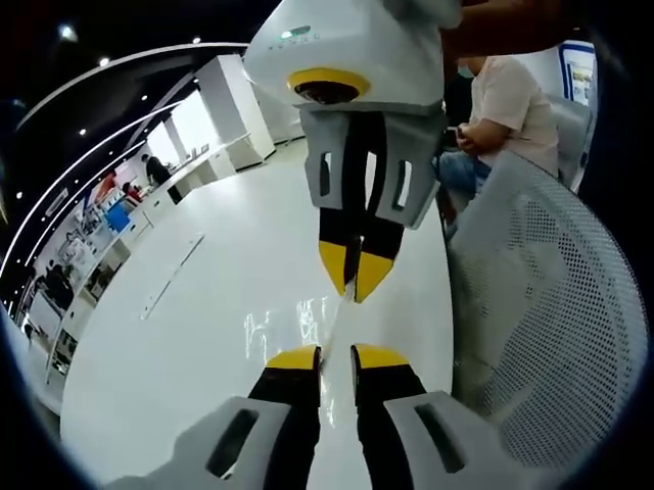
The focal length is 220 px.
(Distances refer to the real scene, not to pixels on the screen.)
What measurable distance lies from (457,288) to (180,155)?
6958 millimetres

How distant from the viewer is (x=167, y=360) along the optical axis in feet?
0.81

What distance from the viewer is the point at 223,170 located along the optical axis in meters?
3.01

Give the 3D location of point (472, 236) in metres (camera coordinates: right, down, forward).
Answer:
(0.178, -0.011, 0.232)

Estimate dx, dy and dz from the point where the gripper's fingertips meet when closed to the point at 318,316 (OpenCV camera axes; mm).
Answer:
(-15, 40, 137)

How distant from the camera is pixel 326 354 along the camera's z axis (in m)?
0.22

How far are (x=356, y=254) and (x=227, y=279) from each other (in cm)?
31.0

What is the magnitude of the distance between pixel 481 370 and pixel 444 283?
0.403ft

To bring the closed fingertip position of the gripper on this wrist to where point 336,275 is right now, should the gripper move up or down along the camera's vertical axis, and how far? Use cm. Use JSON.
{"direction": "up", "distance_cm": 2.9}

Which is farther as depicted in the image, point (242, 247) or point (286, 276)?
point (242, 247)

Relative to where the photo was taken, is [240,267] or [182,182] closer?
[240,267]

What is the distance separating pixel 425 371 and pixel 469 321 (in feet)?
0.25

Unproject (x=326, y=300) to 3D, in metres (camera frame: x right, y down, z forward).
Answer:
(-0.007, 0.073, 0.278)

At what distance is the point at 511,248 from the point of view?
15.9 cm

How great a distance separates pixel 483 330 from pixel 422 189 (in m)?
0.17

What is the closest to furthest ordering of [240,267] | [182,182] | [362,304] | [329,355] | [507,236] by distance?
[507,236]
[329,355]
[362,304]
[240,267]
[182,182]

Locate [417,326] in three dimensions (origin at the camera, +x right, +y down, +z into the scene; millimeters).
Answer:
(95, 90, 216)

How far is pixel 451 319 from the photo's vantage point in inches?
8.15

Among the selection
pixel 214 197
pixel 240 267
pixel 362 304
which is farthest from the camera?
pixel 214 197

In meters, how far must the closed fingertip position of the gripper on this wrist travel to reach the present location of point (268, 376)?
0.06

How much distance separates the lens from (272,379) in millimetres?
72

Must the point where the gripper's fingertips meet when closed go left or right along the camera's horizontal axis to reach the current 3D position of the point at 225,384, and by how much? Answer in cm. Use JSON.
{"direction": "left", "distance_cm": 13.5}

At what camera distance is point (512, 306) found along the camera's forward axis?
14.2 centimetres

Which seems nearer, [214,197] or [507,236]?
[507,236]

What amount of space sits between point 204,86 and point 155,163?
77.56 inches

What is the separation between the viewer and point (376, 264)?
0.433ft

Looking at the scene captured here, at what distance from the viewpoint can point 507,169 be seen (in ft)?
0.55
